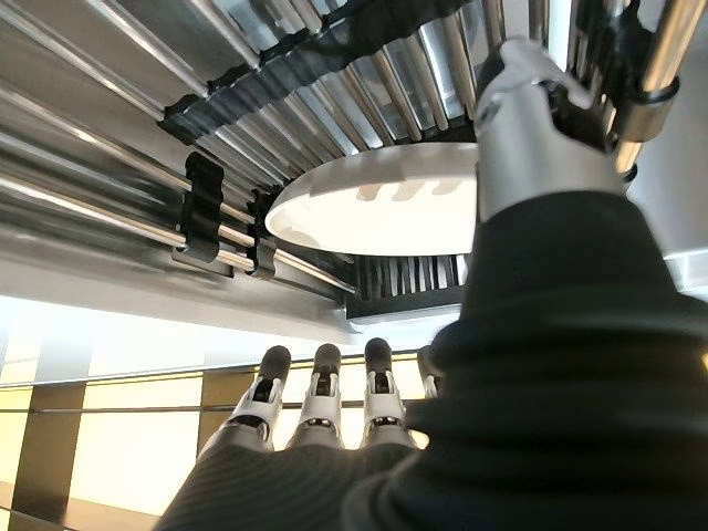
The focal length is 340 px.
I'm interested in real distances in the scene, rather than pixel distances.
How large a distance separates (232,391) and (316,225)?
0.432m

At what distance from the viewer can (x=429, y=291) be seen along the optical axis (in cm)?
29.2

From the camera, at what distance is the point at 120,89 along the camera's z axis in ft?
0.493

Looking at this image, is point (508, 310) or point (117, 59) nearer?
point (508, 310)

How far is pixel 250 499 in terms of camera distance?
0.062 m

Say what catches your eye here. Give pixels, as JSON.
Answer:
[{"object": "plate", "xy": [376, 198]}]

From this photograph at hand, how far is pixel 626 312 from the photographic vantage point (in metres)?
0.046

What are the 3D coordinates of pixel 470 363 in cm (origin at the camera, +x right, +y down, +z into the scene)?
(2.1, 1.6, 5.7)

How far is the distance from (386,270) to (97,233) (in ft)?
0.749

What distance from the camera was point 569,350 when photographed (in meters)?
0.048

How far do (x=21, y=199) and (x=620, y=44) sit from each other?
20.2 centimetres

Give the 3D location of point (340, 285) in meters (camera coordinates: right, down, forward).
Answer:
(-0.005, 0.015, 0.315)

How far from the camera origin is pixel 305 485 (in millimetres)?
65

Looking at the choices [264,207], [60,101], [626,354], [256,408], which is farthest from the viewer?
[264,207]

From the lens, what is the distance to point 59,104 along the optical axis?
5.38 inches

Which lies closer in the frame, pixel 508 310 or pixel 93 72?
pixel 508 310

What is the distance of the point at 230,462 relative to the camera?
73 millimetres

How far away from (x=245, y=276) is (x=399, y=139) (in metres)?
0.139
